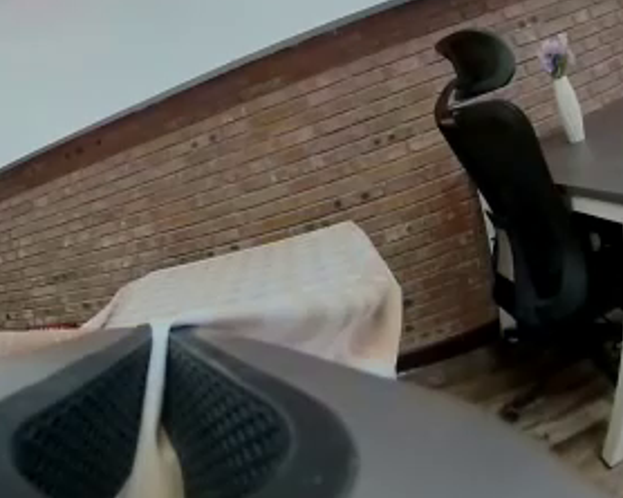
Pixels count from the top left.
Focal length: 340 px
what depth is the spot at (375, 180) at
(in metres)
1.38

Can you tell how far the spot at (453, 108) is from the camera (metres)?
0.95

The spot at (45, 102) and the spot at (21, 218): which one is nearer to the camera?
spot at (45, 102)

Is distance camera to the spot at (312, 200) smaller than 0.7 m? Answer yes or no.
No.

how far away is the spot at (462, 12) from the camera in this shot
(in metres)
1.23

